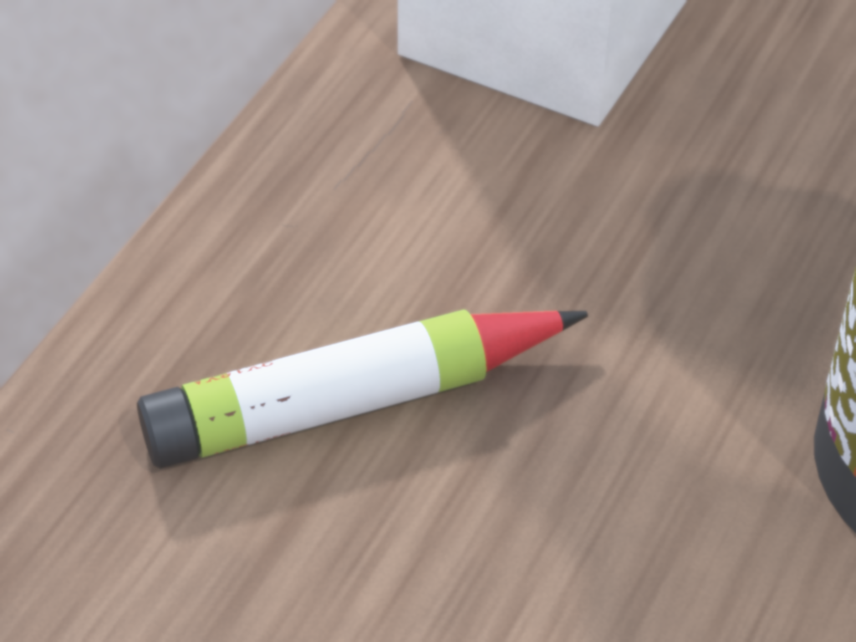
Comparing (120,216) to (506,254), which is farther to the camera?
(120,216)

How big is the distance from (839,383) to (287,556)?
0.115 meters

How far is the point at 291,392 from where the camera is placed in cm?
40.6

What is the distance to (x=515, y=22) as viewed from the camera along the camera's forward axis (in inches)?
18.47

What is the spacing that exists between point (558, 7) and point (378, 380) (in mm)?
107

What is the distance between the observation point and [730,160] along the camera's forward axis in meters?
0.473

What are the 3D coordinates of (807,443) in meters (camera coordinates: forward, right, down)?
(0.416, 0.080, 0.026)

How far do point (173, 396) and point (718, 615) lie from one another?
0.388 ft

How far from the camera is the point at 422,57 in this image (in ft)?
1.616

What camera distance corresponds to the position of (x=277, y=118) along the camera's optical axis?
0.481 m

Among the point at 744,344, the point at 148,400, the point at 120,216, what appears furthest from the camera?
the point at 120,216

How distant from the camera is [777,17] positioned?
20.02 inches

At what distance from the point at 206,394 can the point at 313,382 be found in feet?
0.073

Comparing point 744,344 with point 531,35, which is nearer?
point 744,344

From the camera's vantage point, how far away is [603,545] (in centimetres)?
39.8

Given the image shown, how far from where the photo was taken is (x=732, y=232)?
0.457 m

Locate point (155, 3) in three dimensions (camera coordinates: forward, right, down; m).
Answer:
(1.157, -0.160, -0.186)
